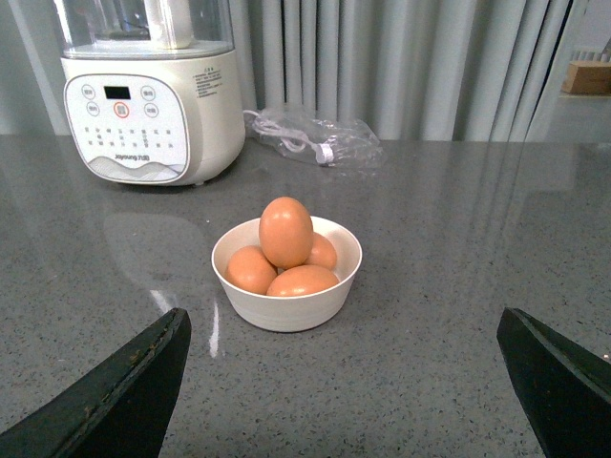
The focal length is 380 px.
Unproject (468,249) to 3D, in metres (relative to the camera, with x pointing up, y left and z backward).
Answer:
(-0.016, -0.166, -0.389)

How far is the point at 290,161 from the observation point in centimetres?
61.7

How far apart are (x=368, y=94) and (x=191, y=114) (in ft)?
1.244

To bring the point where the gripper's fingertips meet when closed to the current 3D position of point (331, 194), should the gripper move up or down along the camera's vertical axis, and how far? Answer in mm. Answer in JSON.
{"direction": "up", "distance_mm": 75}

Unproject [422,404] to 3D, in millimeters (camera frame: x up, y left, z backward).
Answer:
(-107, -73, -237)

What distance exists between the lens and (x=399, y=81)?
2.194 ft

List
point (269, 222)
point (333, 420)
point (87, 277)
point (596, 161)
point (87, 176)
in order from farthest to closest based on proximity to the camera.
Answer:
1. point (596, 161)
2. point (87, 176)
3. point (87, 277)
4. point (269, 222)
5. point (333, 420)

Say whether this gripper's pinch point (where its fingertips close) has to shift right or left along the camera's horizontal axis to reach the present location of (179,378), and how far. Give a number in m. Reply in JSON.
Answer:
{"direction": "left", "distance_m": 0.039}

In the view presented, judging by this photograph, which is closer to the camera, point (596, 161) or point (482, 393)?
point (482, 393)

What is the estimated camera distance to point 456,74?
0.651m

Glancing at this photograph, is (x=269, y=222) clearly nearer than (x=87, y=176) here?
Yes

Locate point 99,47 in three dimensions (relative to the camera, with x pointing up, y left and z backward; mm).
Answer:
(223, 247, -449)

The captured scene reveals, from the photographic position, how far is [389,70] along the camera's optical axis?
0.667 metres

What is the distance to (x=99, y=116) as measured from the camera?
0.446 m

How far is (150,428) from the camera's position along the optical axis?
81 mm

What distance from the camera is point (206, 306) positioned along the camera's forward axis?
1.036ft

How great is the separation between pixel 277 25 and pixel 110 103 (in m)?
0.327

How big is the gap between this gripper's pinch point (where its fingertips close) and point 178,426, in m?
0.177

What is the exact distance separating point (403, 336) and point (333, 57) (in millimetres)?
526

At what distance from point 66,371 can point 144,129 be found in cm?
29.0

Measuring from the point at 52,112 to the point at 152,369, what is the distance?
2.755ft

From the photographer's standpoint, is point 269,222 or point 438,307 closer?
point 269,222

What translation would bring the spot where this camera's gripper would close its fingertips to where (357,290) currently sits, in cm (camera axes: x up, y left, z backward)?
(-2.7, -3.7, -23.3)

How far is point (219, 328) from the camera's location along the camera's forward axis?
294 millimetres

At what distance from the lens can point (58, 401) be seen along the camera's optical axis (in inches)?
2.60

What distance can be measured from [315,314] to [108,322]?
0.544 ft

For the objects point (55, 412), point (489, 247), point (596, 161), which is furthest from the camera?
point (596, 161)
